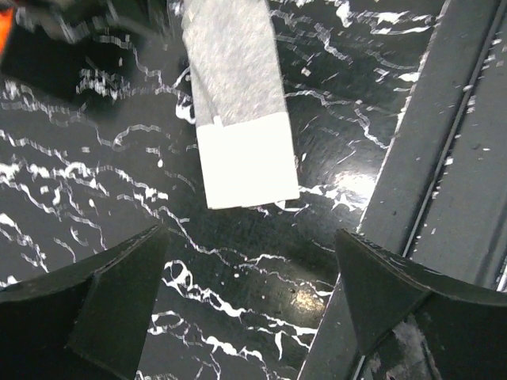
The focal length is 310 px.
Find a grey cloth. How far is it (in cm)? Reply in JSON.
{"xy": [227, 33], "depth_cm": 27.9}
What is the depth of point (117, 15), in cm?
20.6
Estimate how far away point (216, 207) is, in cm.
28.5
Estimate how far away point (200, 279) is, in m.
0.285
